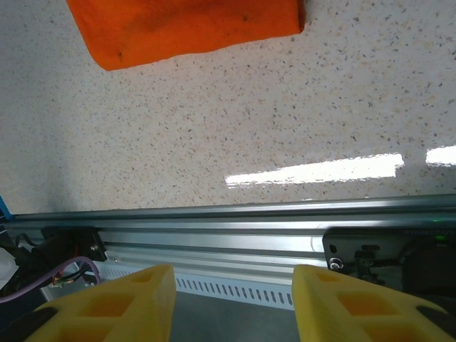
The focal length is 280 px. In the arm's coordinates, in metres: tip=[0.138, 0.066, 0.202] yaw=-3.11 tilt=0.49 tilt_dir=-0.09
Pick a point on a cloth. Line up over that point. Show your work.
Cloth: at (127, 33)
Where the gripper would land: (332, 136)
Offset right in the image: about -0.217 m
Offset up in the image: about 0.092 m
Image right, in the arm's axes = (cos(yaw), sin(yaw)) = (cos(-3.11), sin(-3.11)) = (-1.000, -0.032)
Image up, in the arm's axes = (-sin(yaw), cos(yaw)) = (0.032, -1.000)
Move = offset right * image right + offset up * image up = -0.217 * (-1.000, -0.032) + 0.092 * (0.032, -1.000) = (0.220, -0.085) m
Target = tip + move = (0.138, 0.066) + (0.220, -0.085) = (0.358, -0.019) m
Distance to move = sqrt(0.220^2 + (-0.085)^2) = 0.236 m
Lined up already (within 0.02 m)? 0.236 >= 0.02, so no
